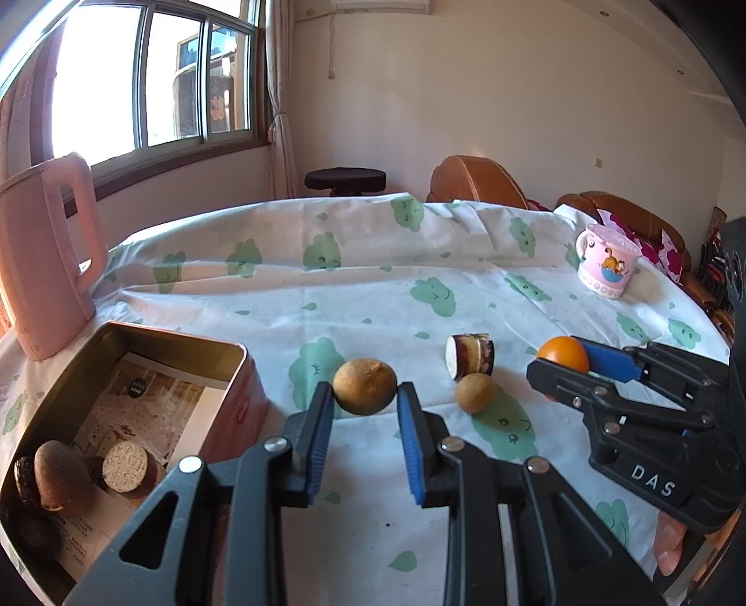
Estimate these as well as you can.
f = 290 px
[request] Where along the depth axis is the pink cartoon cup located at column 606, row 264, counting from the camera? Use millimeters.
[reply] about 283 millimeters
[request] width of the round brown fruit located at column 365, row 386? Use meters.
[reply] about 0.026 meters
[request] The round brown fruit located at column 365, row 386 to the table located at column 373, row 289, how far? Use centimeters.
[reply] about 18.3 centimeters
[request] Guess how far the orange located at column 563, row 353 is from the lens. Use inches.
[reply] about 5.1 inches
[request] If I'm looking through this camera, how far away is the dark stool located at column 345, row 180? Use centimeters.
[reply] about 175.6 centimeters
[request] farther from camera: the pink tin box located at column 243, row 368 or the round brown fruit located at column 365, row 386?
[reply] the pink tin box
